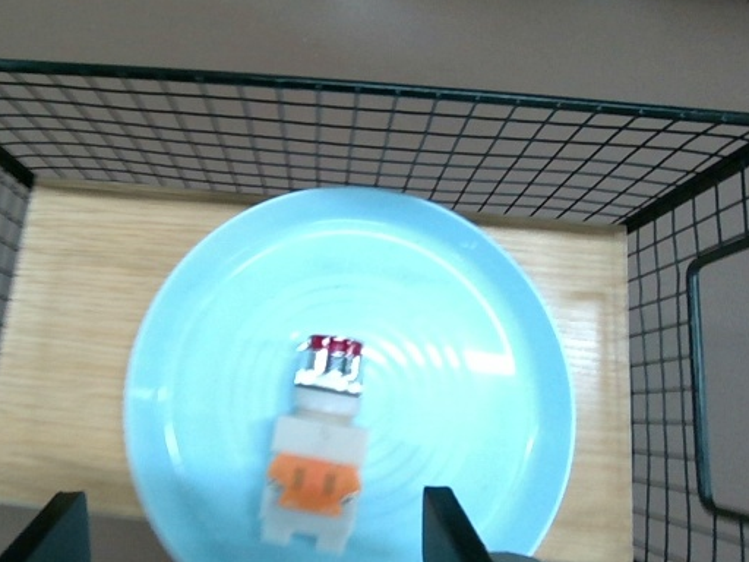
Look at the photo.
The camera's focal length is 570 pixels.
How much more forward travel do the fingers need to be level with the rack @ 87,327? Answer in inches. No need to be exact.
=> Around 4 inches forward.
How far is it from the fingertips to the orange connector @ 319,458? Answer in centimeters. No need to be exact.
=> 6 centimeters, roughly.
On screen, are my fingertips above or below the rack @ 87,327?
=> The fingertips appear below the rack @ 87,327 in the picture.
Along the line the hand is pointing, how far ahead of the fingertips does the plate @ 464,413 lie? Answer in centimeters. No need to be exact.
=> That'd be 8 centimeters.
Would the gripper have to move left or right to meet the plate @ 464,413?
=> I'm going with right.
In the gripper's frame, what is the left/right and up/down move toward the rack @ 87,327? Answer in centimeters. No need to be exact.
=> Go 9 centimeters left and 4 centimeters up.
